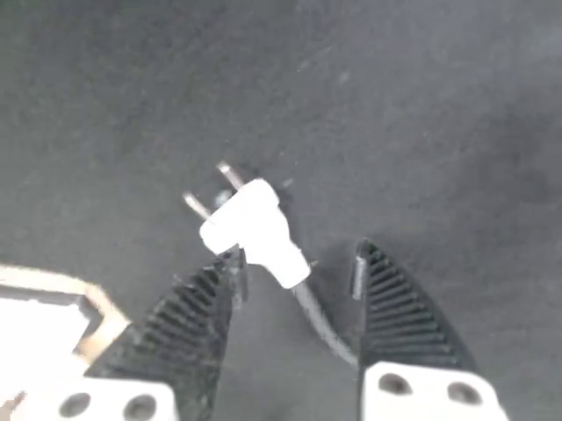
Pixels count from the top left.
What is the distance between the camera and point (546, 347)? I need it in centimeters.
about 15.3 centimetres
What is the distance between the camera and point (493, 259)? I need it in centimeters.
about 13.5 centimetres
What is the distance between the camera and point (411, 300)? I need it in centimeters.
about 9.9 centimetres
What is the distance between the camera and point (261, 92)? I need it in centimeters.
about 11.2 centimetres
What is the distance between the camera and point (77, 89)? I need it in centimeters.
about 11.2 centimetres
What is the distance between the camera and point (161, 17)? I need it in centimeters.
about 10.4 centimetres
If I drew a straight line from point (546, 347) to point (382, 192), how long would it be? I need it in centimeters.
about 9.6 centimetres
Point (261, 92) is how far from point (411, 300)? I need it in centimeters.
about 6.8 centimetres
